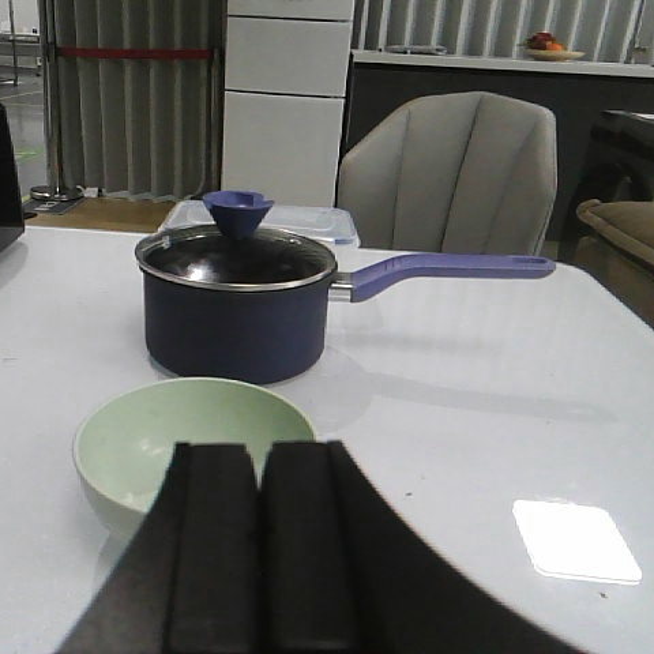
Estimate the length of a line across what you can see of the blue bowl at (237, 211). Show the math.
True span ≈ 4.0 cm
Edge pixels: (237, 191), (237, 239)
Span in pixels = 239 - 191 = 48 px
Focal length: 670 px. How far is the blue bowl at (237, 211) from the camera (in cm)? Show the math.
Distance from the camera = focal length * true span / span in pixels = 670 * 4.0 / 48 = 55.8 cm
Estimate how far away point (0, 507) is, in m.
0.400
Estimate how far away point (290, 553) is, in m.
0.088
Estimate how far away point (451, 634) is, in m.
0.070
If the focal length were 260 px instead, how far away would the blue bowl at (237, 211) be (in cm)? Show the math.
Distance from the camera = focal length * true span / span in pixels = 260 * 4.0 / 48 = 21.7 cm
